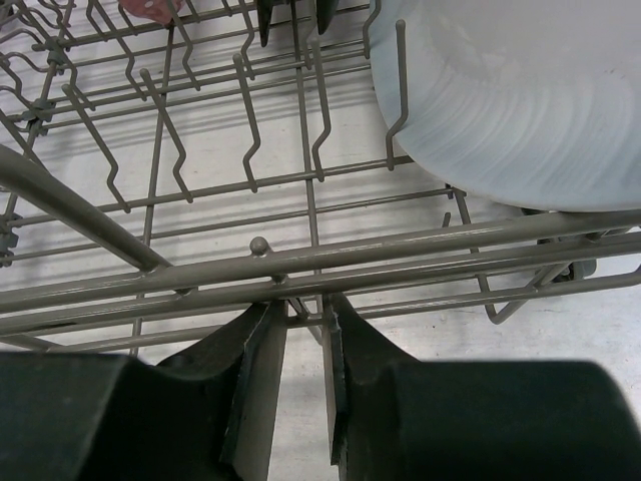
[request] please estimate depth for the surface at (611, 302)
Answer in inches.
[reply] 8.9 inches
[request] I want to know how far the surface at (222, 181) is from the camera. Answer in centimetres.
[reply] 29.6 centimetres
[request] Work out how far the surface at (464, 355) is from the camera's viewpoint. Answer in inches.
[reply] 8.9 inches
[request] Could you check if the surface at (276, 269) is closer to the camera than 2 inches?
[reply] No
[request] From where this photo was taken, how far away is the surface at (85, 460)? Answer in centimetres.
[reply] 3.5 centimetres
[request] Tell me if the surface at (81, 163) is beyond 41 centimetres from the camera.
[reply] No
